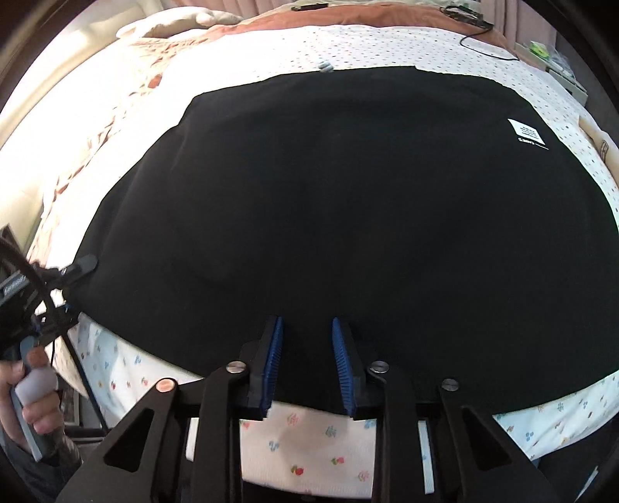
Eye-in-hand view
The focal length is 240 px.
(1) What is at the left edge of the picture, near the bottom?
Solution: It is a person's hand holding a dark handheld gripping device.
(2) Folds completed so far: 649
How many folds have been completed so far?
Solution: 649 folds
(3) The spot at (308, 130) or the spot at (363, 410), which one's closer? Answer in a sentence.
Solution: Between the spot at (308, 130) and the spot at (363, 410), the nearer to the camera turns out to be the spot at (363, 410).
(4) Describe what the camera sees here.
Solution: A large piece of black fabric, possibly a garment, is spread out over a bed with a pale patterned sheet. The two dark jaws of a gripper, with blue inner edges, reach in from the bottom. At the left edge, a hand holds another dark gripping device close to the fabric.
(5) Less than 30cm from the camera: is that where the large black garment @ (348, 201) is? Return a boolean.
Solution: True
(6) Compute the norm of the vector from the spot at (432, 185) to the large black garment @ (348, 201). Report lengths in centimeters. Answer in a sentence.
Solution: The Euclidean distance from the spot at (432, 185) to the large black garment @ (348, 201) measures 5.3cm.
(7) From this vantage point, how far off is the spot at (479, 227), in centimeters? Tell me briefly.
Solution: The spot at (479, 227) is at a depth of 11.5cm.
